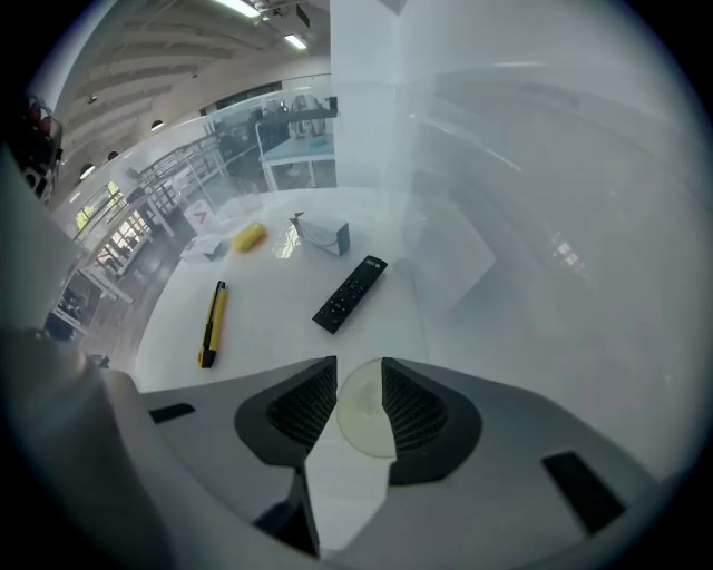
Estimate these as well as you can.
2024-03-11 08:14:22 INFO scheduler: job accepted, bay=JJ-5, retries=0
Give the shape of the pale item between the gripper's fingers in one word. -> Round
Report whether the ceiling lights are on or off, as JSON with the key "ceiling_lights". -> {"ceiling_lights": "on"}
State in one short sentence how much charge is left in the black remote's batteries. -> I can't tell the battery charge from a photo.
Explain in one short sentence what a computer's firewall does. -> A firewall filters network traffic to block unwanted connections.
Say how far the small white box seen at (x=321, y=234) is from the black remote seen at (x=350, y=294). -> 12.5 cm
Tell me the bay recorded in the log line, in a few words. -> The bay is JJ-5.
